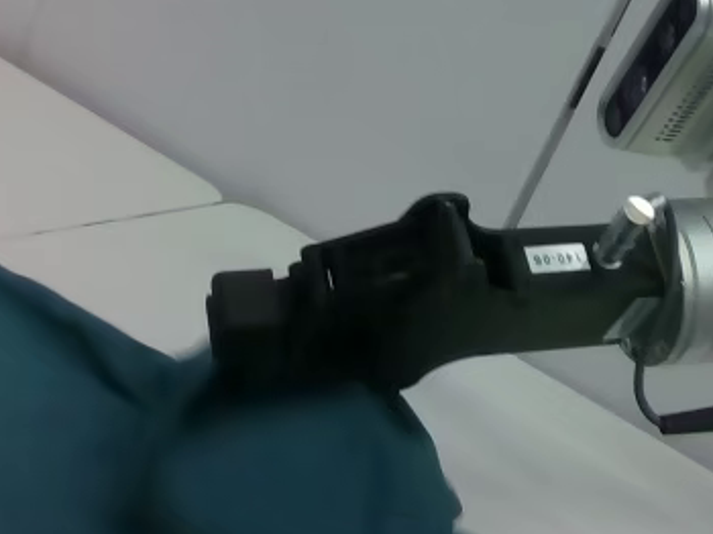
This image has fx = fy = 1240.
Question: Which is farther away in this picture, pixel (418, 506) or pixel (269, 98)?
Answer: pixel (269, 98)

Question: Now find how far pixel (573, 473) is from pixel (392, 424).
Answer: 23.7 cm

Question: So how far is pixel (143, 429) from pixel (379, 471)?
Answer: 10.2 cm

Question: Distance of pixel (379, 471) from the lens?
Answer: 45.2 cm

